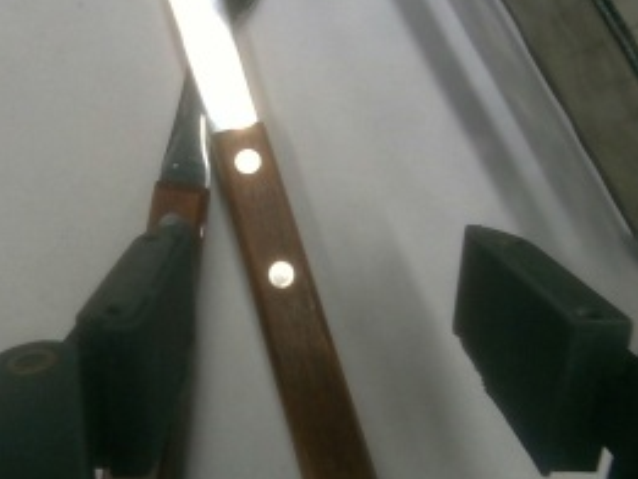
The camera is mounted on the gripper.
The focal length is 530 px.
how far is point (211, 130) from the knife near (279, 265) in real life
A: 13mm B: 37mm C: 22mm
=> B
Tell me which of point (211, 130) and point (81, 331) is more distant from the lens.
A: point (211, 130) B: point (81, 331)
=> A
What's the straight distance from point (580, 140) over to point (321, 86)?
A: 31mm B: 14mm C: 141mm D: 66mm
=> D
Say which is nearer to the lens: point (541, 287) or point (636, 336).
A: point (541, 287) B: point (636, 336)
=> A
